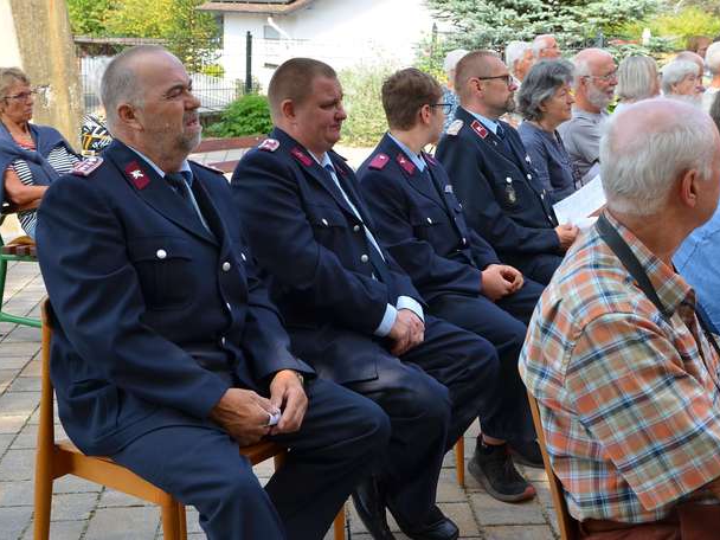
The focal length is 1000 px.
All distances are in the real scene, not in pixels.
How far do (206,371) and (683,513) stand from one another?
4.37 ft

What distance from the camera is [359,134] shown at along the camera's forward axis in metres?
17.1

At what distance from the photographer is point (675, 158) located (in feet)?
6.85

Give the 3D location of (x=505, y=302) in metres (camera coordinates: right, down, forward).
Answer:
(0.62, 0.14, 4.28)

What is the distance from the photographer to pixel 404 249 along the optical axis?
3965mm

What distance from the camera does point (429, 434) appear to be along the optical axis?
332cm

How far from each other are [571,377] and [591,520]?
1.26 ft

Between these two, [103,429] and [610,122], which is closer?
[610,122]

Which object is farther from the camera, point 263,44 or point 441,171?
point 263,44

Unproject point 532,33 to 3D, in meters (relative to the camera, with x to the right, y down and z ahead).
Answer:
(3.10, -4.24, 17.96)

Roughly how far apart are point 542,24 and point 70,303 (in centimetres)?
1652

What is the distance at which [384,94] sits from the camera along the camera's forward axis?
422cm

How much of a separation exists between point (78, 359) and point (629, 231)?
5.18 feet

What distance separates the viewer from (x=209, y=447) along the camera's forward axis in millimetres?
2646

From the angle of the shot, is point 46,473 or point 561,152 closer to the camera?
point 46,473

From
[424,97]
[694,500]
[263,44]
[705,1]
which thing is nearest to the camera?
[694,500]

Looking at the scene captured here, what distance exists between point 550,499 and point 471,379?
0.60 meters

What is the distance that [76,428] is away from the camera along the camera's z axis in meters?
2.82

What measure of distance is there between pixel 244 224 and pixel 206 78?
55.9 feet

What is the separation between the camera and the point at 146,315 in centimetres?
280

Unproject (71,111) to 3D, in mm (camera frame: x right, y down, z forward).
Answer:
(-2471, -1355, 8602)

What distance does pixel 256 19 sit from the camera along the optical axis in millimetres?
33003

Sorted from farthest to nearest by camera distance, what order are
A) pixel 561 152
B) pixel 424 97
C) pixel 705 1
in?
pixel 705 1
pixel 561 152
pixel 424 97
